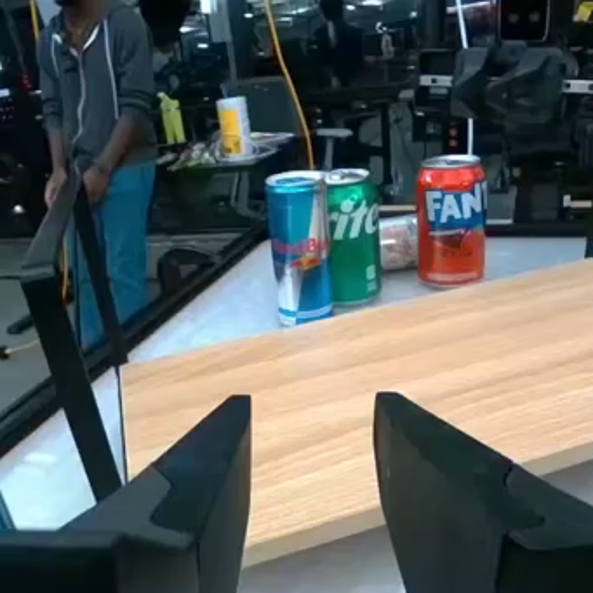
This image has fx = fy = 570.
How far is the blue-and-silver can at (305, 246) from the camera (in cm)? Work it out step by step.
True size ≈ 4.9 cm
Edge pixels: (272, 249), (327, 245)
Apparent size = √((327 - 272)² + (249 - 245)²) = 55 px
Depth = focal length · true size / apparent size = 570 · 4.9 / 55 = 50.8 cm
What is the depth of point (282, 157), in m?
2.250
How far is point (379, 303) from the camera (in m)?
0.551
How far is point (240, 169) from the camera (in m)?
2.081
